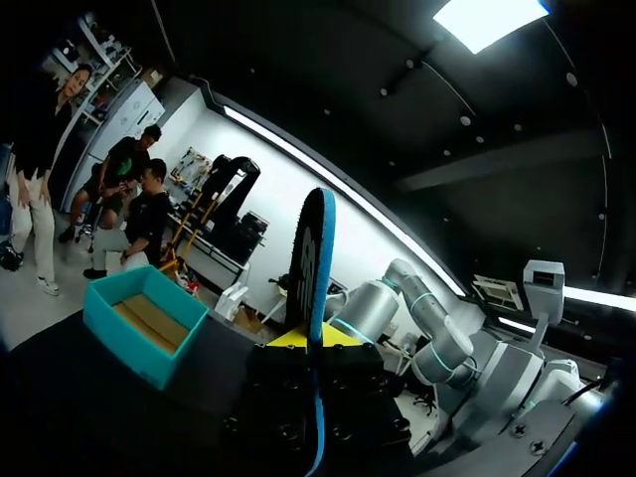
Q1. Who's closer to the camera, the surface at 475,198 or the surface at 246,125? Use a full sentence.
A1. When the surface at 475,198 and the surface at 246,125 are compared by distance to the camera, the closer is the surface at 475,198.

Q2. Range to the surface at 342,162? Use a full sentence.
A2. In this image, the depth of the surface at 342,162 is roughly 2.98 meters.

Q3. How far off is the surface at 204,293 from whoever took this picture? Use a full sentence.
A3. The camera sees the surface at 204,293 at a depth of 2.72 meters.

